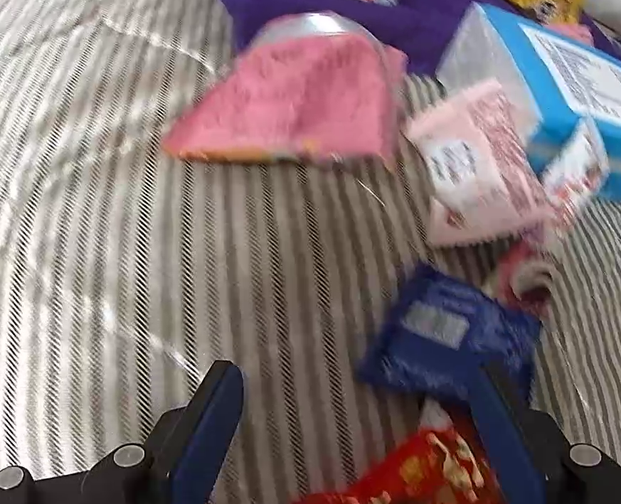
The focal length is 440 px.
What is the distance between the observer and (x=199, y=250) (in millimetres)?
152

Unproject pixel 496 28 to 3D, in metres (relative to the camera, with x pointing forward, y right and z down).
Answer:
(0.181, 0.089, -0.111)

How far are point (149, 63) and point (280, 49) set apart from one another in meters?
0.08

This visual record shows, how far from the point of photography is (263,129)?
6.17 inches

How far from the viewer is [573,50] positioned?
0.19 metres

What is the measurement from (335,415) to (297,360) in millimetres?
22

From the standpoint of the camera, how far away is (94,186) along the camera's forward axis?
0.508 ft

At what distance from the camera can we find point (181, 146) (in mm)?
163

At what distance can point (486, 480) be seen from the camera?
113mm

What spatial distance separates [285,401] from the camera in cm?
13.5

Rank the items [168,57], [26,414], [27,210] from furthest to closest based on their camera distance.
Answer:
[168,57], [27,210], [26,414]

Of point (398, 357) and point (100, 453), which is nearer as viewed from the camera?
point (100, 453)

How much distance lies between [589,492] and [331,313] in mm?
107

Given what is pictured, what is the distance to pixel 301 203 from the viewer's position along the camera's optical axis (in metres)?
0.17

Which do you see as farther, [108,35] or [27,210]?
[108,35]

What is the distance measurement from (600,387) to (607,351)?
22 mm

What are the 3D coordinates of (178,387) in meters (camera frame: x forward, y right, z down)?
(0.129, -0.042, 0.042)
